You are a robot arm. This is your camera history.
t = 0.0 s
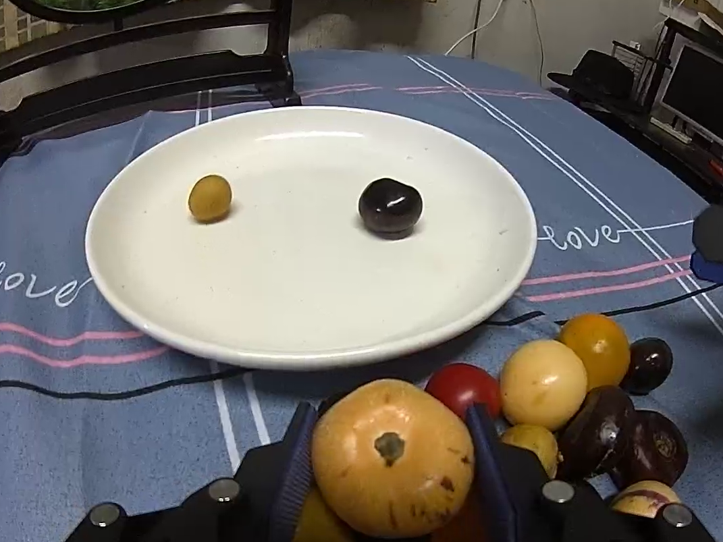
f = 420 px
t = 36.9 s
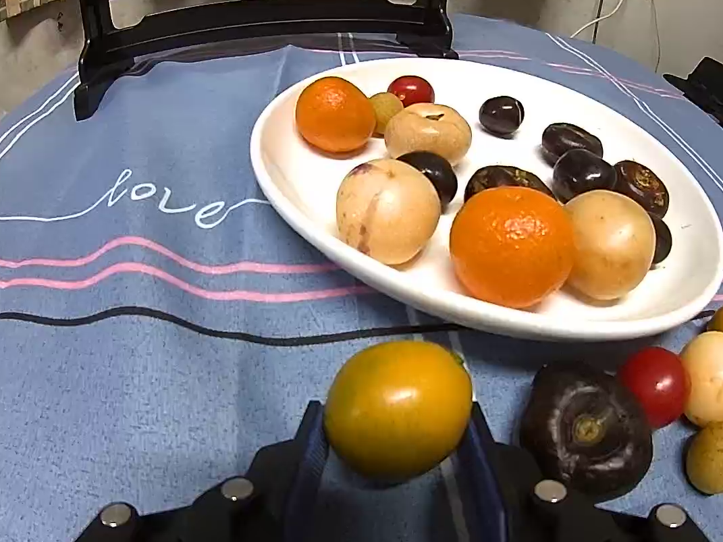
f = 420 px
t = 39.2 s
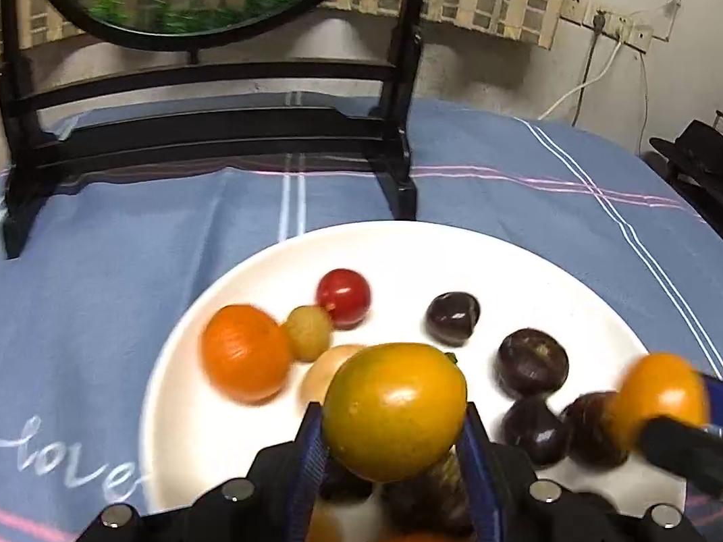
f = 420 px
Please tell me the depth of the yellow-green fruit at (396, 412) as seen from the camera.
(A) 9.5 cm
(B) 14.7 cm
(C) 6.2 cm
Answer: A
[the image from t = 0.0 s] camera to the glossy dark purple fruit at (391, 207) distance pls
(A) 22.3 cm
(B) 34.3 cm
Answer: A
